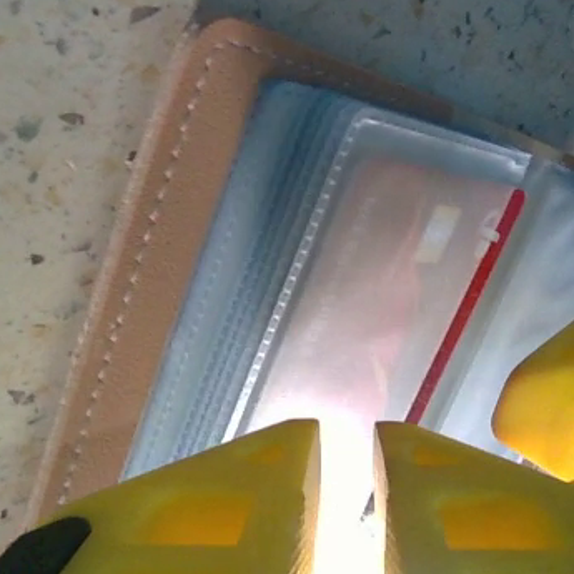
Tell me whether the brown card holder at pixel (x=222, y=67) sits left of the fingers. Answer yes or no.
yes
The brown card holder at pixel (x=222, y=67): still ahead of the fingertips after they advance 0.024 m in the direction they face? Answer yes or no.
no
